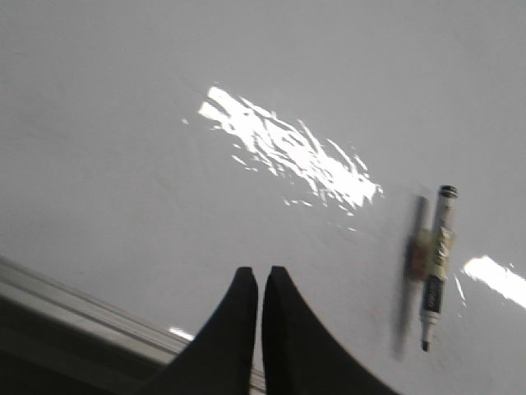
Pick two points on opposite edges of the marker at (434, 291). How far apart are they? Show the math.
Actual size ≈ 13.2 cm
Edge pixels: (426, 351), (449, 186)
Size in the image = √((449 − 426)² + (351 − 186)²) = 167 px
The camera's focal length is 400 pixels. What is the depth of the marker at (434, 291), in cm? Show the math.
Distance = focal length × actual size ÷ size in the image = 400 × 13.2 ÷ 167 = 31.6 cm
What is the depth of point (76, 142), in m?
0.242
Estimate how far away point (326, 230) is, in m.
0.303
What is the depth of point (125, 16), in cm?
27.2
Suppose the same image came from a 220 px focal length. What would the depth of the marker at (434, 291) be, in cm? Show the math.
Distance = focal length × actual size ÷ size in the image = 220 × 13.2 ÷ 167 = 17.4 cm
